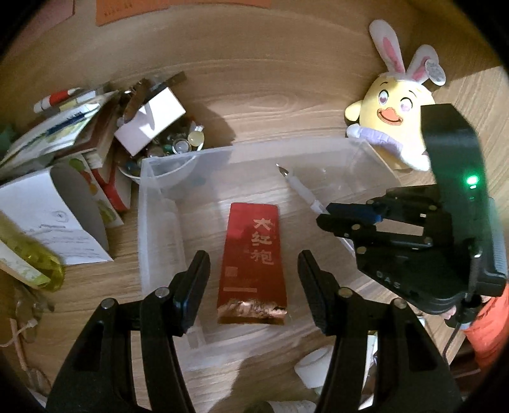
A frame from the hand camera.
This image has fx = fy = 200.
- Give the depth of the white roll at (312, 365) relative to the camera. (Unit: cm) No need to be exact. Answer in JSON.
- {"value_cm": 11}
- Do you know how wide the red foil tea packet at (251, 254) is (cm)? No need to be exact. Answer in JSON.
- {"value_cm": 6}
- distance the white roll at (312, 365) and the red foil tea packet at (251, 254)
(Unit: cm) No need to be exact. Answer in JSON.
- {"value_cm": 11}
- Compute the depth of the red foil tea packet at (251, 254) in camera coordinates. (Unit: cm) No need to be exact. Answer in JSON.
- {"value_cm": 18}
